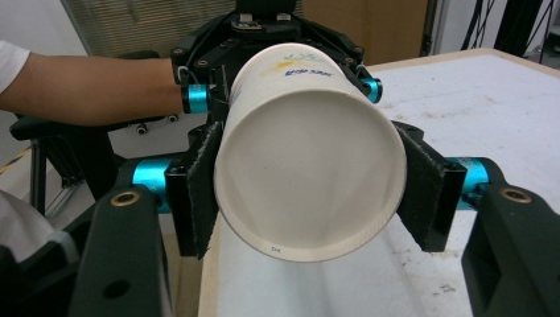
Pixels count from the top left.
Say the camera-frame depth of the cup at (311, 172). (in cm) Approximately 8.1 cm
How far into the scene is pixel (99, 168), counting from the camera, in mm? Approximately 433 mm
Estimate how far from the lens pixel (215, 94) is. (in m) Approximately 0.145 m
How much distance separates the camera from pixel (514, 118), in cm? Approximately 35.6 cm
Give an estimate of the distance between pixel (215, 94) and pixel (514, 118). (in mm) Approximately 389 mm
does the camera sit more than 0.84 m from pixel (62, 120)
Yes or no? No
